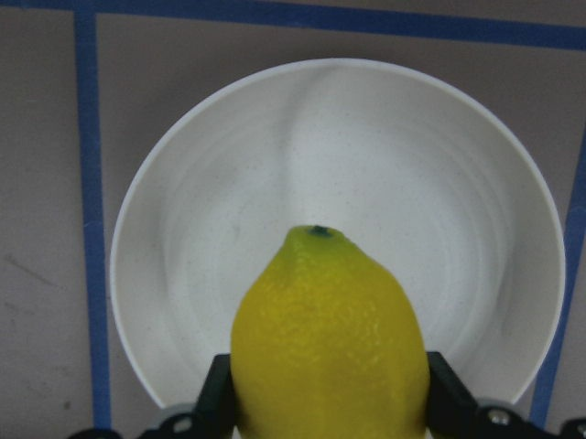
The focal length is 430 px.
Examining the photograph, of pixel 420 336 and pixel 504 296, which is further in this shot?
pixel 504 296

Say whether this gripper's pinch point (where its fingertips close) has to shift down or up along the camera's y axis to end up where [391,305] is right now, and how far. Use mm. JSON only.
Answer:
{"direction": "up", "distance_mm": 30}

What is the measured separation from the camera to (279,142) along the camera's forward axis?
7.60 inches

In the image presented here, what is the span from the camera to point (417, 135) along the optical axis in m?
0.19

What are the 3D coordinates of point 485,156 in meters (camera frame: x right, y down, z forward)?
(0.082, -0.027, 0.183)

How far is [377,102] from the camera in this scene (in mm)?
182

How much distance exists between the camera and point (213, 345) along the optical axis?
217mm

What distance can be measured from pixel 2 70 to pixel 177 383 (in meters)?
0.17

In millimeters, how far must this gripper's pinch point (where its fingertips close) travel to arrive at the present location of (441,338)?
83

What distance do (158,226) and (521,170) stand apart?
6.27 inches

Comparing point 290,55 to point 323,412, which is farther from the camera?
point 290,55

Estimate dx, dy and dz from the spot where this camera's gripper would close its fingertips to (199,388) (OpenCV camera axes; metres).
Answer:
(-0.060, 0.027, 0.053)

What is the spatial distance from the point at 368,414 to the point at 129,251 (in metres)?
0.12

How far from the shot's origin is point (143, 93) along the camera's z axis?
19.5cm

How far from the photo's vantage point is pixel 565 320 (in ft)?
0.71

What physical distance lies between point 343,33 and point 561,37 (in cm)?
9.6

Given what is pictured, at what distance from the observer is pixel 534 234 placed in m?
0.19

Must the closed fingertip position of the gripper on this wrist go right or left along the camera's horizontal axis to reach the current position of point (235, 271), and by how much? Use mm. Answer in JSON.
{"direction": "left", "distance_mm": 41}

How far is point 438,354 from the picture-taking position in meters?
0.15

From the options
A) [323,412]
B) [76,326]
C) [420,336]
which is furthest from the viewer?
[76,326]

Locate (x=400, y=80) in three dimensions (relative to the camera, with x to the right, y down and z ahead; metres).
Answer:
(0.042, -0.055, 0.169)

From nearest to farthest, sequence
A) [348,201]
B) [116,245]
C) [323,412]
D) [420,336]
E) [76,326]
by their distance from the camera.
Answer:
[323,412] → [420,336] → [116,245] → [348,201] → [76,326]

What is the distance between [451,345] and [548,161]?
0.327 ft

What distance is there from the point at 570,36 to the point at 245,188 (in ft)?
0.52

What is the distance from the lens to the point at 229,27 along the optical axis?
0.19 meters

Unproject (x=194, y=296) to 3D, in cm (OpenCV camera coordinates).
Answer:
(-5.0, 3.8, 21.1)
